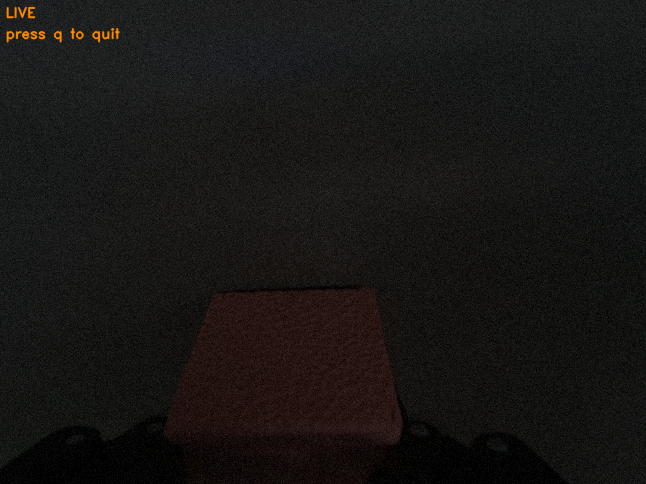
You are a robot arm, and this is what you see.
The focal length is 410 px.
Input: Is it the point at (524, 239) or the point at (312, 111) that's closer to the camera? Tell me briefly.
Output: That would be the point at (312, 111).
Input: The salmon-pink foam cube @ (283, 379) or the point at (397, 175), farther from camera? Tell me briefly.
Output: the point at (397, 175)
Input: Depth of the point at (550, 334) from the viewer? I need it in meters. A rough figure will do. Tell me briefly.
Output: 0.17 m, roughly.
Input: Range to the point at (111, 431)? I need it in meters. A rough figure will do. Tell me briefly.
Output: Roughly 0.18 m.
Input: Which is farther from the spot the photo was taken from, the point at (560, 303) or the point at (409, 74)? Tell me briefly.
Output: The point at (560, 303).
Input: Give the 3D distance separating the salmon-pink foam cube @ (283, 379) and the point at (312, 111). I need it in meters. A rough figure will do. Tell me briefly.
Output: I'd say 0.08 m.
